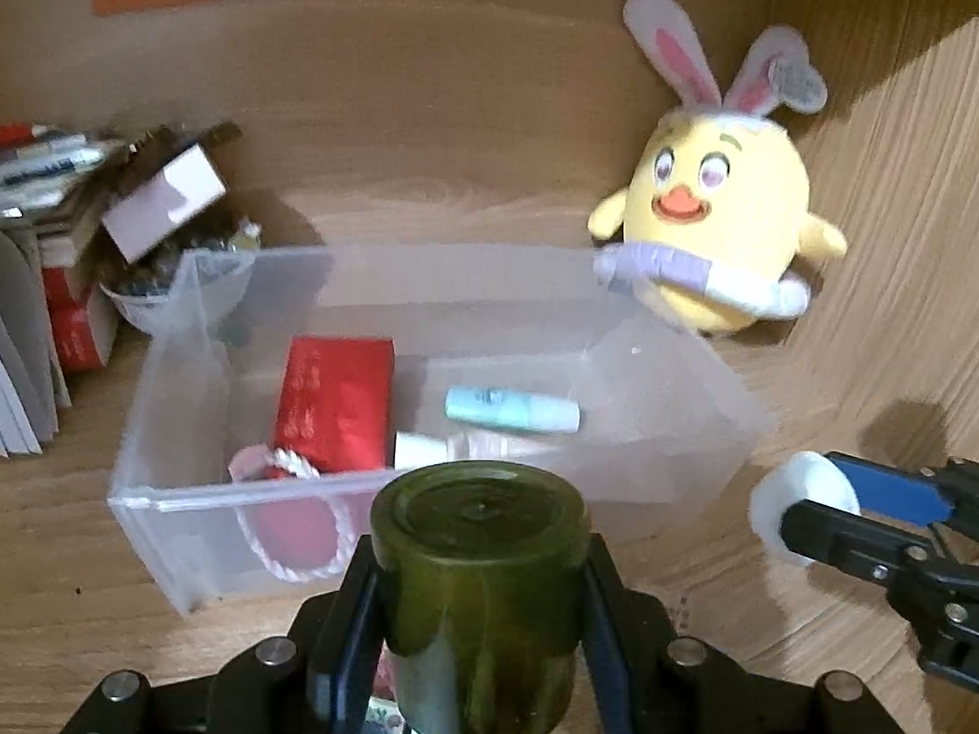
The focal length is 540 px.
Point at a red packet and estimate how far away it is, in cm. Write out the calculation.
Pixel: (336, 401)
Endpoints: (279, 402), (390, 407)
Size in pixels = sqrt((390 - 279)^2 + (407 - 402)^2) = 111 px
True size: about 5.6 cm
Depth = focal length * true size / size in pixels = 540 * 5.6 / 111 = 27.2 cm
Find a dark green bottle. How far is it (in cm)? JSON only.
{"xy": [480, 602], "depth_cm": 8.5}
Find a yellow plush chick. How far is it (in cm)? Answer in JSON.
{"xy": [720, 218], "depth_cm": 32.6}
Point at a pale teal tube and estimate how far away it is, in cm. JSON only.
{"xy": [510, 410], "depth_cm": 28.1}
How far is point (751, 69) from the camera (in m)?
0.329
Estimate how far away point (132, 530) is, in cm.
14.3
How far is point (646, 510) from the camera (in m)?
0.231
